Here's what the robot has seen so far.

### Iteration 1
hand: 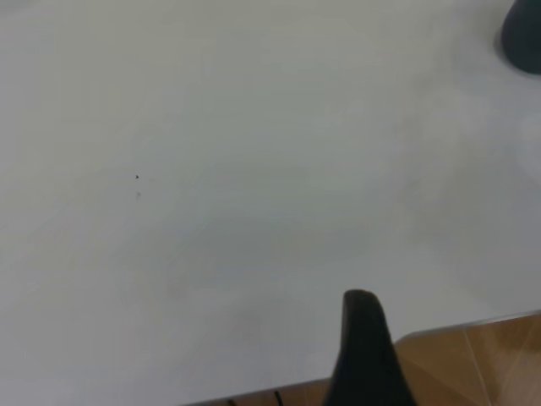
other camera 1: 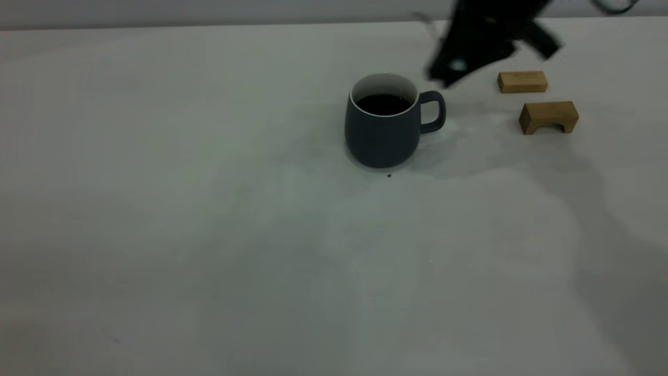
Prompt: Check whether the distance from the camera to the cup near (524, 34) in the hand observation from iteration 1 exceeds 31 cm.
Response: Yes.

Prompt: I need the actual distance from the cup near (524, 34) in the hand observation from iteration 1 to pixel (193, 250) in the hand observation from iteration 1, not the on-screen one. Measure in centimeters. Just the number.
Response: 41.8


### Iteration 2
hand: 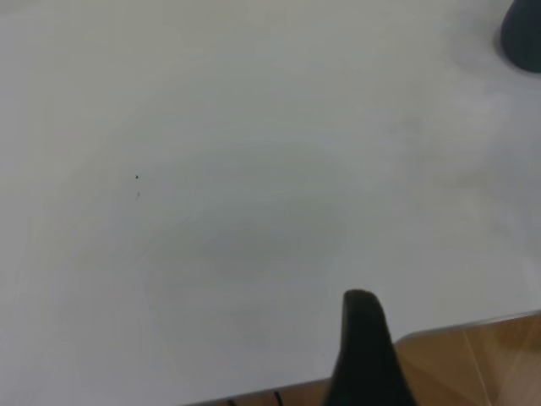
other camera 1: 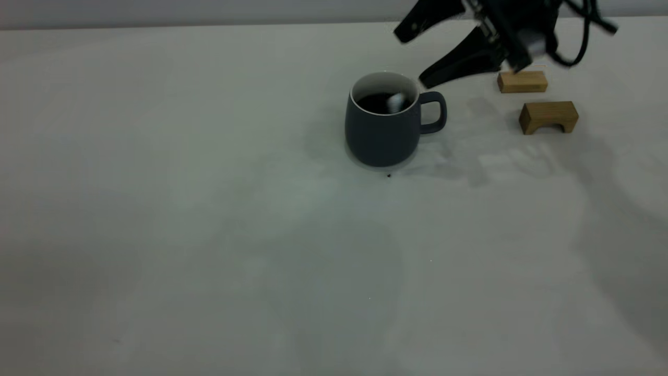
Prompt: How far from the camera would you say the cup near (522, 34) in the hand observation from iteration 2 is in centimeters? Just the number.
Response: 56.1

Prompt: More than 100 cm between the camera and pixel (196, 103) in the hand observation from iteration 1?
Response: No.

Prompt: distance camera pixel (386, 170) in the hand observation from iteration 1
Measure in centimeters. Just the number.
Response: 53.6

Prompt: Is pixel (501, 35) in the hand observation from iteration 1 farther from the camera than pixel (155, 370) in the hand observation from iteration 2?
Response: Yes.

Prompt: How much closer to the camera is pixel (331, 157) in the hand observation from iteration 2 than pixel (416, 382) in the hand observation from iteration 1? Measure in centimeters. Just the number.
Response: 97.9

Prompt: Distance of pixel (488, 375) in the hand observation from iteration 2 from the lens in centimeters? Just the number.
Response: 152.4

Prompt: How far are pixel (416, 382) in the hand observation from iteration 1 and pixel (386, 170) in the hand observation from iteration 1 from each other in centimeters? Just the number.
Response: 116.7

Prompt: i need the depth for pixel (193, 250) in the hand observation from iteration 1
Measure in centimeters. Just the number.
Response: 50.2

